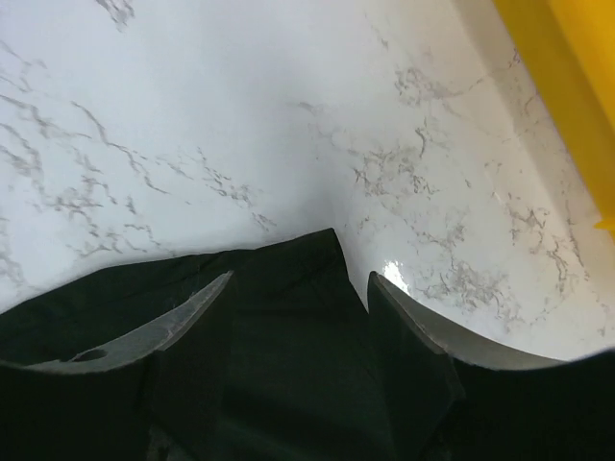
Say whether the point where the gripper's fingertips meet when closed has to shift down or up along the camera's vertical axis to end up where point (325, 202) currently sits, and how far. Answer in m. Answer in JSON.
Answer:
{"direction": "up", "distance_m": 0.035}

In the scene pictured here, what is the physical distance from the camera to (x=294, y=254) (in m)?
0.190

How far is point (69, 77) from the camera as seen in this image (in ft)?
0.645

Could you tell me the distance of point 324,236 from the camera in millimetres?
190

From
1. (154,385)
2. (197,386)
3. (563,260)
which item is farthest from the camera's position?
(563,260)

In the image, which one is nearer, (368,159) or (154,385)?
(154,385)

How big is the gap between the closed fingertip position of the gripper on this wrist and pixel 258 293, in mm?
48

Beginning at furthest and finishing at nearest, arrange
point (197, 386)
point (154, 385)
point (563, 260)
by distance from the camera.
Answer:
1. point (563, 260)
2. point (197, 386)
3. point (154, 385)

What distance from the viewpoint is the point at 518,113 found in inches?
7.20

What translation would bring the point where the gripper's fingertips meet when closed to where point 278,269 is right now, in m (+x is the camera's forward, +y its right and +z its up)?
(0.041, -0.012, 0.002)

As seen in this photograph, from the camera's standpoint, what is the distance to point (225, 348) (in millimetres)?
130

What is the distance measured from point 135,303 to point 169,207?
5.3cm

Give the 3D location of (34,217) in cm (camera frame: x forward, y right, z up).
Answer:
(20.0, -14.6, 0.7)

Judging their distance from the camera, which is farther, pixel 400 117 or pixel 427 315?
pixel 400 117

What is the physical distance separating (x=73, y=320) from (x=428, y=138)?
0.207m

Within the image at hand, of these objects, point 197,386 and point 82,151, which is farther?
point 82,151

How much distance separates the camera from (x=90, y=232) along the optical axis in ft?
0.652

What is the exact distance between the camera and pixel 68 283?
198 millimetres

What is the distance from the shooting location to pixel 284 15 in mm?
188

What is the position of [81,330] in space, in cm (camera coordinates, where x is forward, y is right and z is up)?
(19.8, -11.9, -5.3)

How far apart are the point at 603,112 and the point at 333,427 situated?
0.596 ft

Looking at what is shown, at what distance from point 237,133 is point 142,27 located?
0.075 m

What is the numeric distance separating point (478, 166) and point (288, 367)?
5.46 inches

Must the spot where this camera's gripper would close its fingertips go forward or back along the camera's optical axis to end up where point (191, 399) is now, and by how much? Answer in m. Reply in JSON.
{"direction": "back", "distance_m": 0.056}

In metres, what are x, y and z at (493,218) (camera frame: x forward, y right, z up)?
(0.185, 0.093, 0.006)

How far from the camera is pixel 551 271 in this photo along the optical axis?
18.5cm

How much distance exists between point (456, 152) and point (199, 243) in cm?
13.8
